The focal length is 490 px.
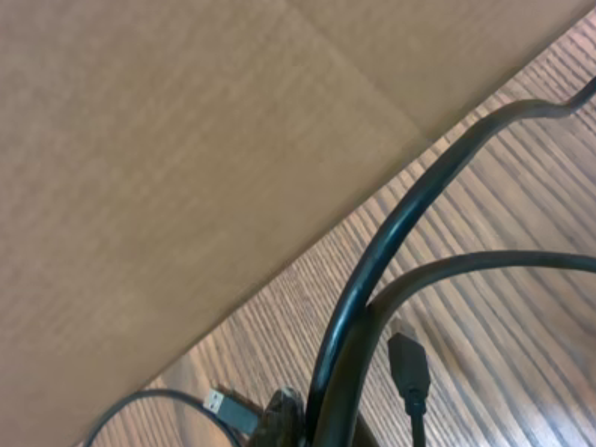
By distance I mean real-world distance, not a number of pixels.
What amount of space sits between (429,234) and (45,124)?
6.61 inches

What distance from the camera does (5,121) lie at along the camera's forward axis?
0.445ft

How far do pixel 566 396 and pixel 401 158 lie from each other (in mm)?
132

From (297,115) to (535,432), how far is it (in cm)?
16.2

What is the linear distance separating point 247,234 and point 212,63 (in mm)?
101

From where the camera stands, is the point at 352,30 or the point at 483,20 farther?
the point at 483,20

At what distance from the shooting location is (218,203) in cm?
20.9

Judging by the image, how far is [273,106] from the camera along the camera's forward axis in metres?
0.178

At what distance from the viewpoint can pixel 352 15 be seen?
162 mm

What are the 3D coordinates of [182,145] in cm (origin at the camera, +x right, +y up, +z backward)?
(-4.0, 2.7, -17.2)

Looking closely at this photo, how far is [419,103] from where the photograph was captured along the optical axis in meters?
0.217

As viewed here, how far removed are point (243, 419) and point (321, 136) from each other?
0.165 m

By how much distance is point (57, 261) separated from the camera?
189 millimetres

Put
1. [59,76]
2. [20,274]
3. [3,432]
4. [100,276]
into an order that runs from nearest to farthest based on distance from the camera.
[59,76], [20,274], [100,276], [3,432]

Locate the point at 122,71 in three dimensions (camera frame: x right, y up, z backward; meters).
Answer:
(-0.049, 0.042, -0.140)

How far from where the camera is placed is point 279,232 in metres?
0.251

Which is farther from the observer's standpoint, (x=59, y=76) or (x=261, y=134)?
(x=261, y=134)

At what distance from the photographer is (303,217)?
9.84 inches

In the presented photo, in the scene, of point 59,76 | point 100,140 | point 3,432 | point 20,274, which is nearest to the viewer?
point 59,76

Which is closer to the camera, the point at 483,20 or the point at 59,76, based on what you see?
the point at 59,76

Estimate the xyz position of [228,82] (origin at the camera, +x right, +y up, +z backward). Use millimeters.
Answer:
(-22, 46, -160)

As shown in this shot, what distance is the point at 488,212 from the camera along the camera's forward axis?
22.1cm

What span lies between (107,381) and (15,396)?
2.00 inches
